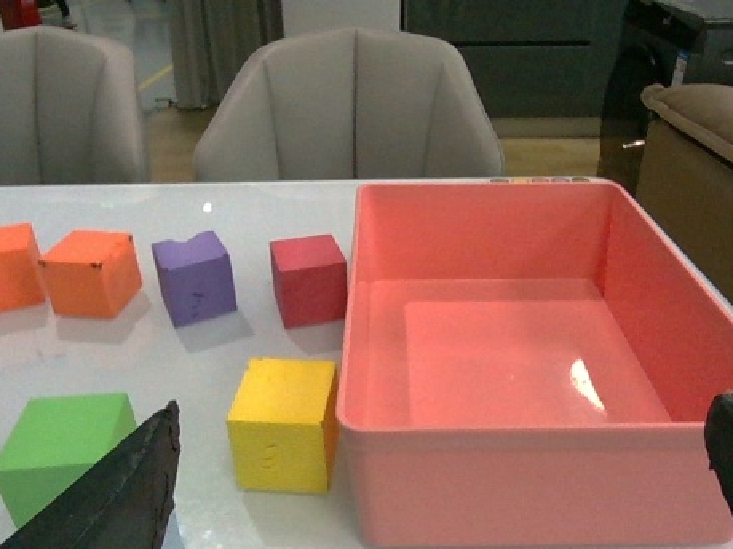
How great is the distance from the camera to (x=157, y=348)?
56.0cm

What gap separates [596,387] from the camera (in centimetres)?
50.5

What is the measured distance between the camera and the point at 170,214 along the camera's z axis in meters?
0.81

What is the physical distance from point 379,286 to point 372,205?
8.4 cm

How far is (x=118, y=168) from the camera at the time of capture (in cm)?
101.4

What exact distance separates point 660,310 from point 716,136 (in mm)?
1147

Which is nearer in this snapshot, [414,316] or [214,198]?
[414,316]

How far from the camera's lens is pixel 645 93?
1772 millimetres

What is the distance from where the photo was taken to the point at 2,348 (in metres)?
0.56

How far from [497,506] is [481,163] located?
0.71 m

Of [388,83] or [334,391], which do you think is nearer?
[334,391]

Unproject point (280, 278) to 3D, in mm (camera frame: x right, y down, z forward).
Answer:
(-75, 3, 554)

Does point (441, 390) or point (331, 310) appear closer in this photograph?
point (441, 390)

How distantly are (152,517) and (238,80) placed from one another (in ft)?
3.33

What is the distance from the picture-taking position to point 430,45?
104.0cm

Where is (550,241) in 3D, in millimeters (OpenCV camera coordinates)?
(181, -32, 627)

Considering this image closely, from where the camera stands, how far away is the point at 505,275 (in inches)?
25.43

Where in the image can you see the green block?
[59,446]
